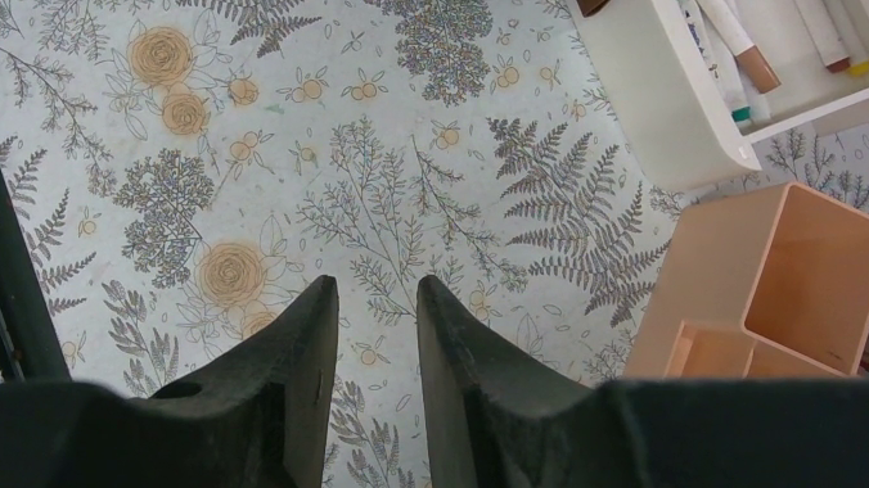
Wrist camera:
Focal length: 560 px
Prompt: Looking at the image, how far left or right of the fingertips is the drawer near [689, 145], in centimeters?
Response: Approximately 18.0cm to the right.

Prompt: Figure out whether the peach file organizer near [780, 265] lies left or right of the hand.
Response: The peach file organizer near [780, 265]? right.

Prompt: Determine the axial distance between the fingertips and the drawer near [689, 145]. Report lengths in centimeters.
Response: 15.7cm more.

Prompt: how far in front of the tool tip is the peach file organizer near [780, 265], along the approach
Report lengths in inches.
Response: Approx. 4.5in.

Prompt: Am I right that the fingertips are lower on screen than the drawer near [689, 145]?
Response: Yes.

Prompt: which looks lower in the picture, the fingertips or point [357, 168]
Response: The fingertips are lower in the picture.

